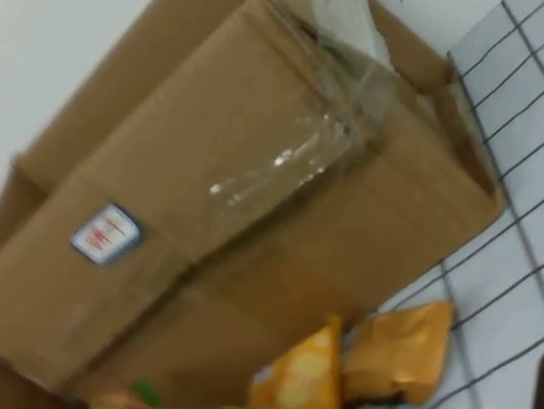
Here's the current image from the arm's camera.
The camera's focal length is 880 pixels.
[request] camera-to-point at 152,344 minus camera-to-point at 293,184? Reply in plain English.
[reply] The distance from the camera to the point at 152,344 exceeds that to the point at 293,184 by 7.7 centimeters.
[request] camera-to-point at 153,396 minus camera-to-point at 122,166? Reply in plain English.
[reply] The distance from the camera to the point at 153,396 exceeds that to the point at 122,166 by 10.9 centimeters.
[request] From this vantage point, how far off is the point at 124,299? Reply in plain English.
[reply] The camera is separated from the point at 124,299 by 48.1 centimeters.
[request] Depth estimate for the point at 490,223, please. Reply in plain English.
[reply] By my estimate, the point at 490,223 is 47.8 centimeters from the camera.
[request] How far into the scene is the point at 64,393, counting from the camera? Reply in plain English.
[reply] The camera is separated from the point at 64,393 by 52.7 centimeters.
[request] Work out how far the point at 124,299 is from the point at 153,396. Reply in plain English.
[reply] The segment joining the point at 124,299 and the point at 153,396 has a length of 8.6 centimeters.
